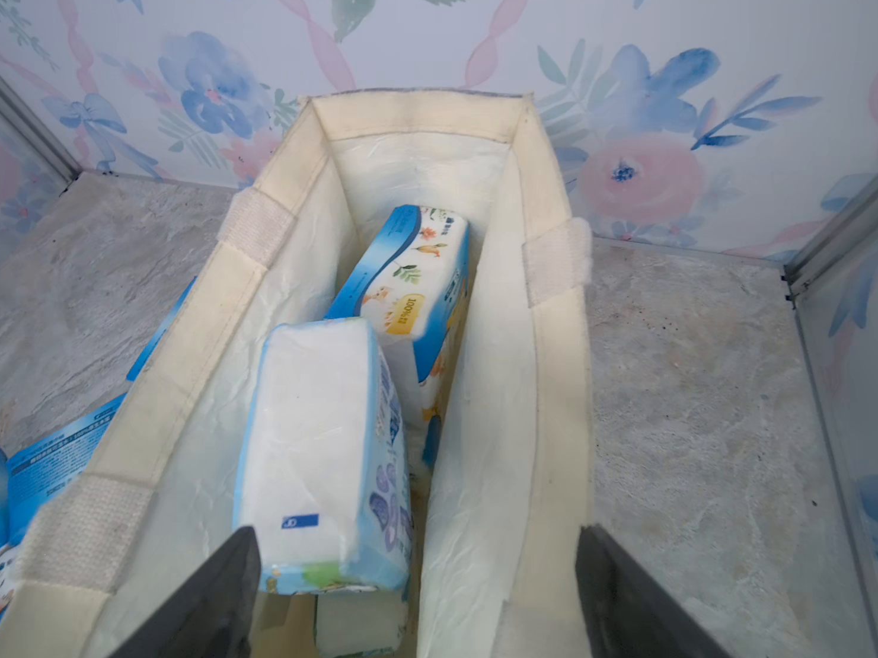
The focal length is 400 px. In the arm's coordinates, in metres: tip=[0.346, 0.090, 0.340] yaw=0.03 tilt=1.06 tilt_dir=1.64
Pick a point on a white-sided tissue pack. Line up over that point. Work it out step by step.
White-sided tissue pack: at (323, 503)
Spot straight below the gripper: (444, 579)
Offset right in the image ≈ -0.044 m
Offset up in the image ≈ 0.021 m
Image right, in the arm's axes = (cos(yaw), sin(yaw)) = (cos(0.03), sin(0.03)) = (1.000, 0.030)
Image up, in the arm's axes = (-sin(yaw), cos(yaw)) = (-0.030, 1.000)
Move = offset right * image right + offset up * image up = -0.044 * (1.000, 0.030) + 0.021 * (-0.030, 1.000) = (-0.045, 0.020) m
New position = tip + move = (0.346, 0.090) + (-0.045, 0.020) = (0.301, 0.110) m
Length of the move = sqrt((-0.045)^2 + 0.020^2) = 0.049 m
Lined up before moving (within 0.02 m)? 0.049 >= 0.02, so no
